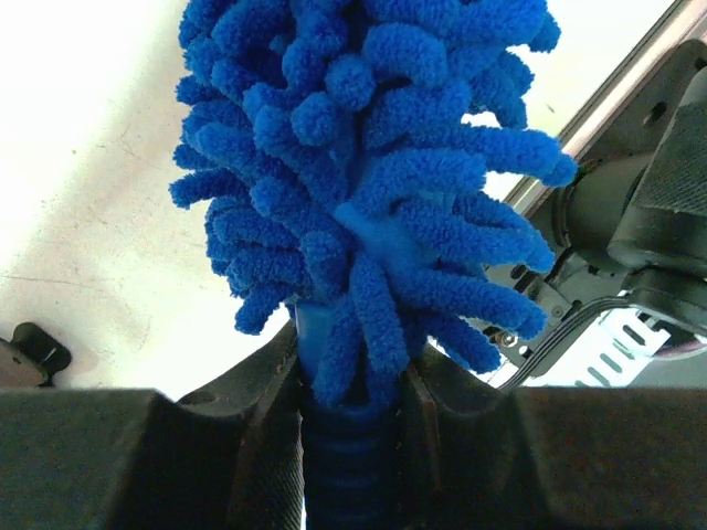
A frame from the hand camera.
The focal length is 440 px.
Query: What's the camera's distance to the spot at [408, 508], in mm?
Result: 92 mm or so.
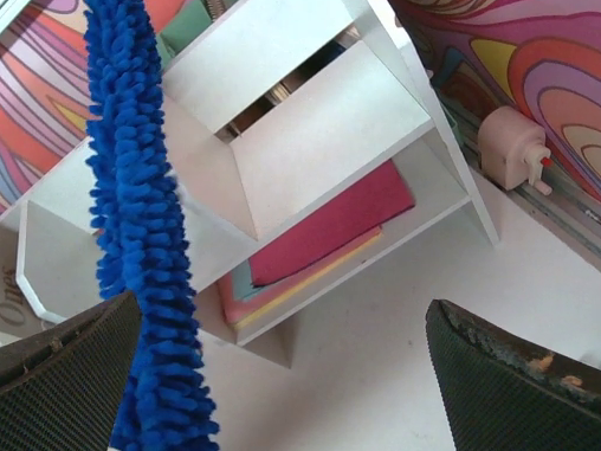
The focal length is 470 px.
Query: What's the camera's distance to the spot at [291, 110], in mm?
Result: 491 mm or so.
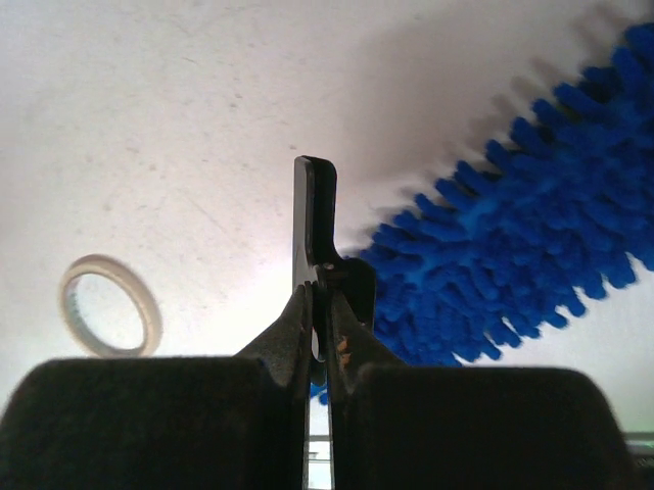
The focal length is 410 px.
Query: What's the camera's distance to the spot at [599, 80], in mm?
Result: 179 mm or so.
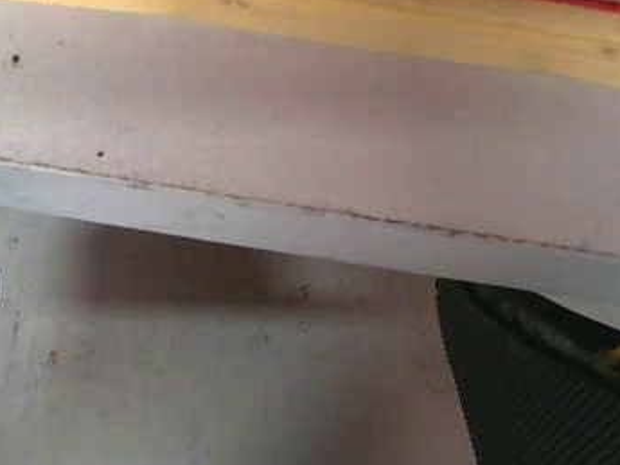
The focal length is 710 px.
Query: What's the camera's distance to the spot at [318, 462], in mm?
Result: 171 mm or so.
